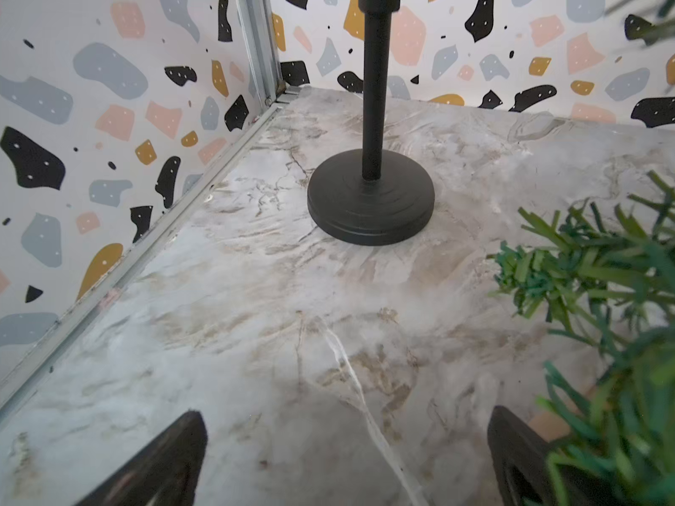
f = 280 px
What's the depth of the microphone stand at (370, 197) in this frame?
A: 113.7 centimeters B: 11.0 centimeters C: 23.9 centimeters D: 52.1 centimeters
C: 23.9 centimeters
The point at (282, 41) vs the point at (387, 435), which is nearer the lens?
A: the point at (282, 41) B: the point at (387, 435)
B: the point at (387, 435)
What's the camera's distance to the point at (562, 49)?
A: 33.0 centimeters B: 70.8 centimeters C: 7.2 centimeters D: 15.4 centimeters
A: 33.0 centimeters
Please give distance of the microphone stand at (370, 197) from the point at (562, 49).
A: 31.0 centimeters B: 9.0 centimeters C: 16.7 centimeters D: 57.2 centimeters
A: 31.0 centimeters
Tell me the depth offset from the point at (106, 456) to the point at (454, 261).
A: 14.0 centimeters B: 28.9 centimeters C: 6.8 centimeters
C: 6.8 centimeters
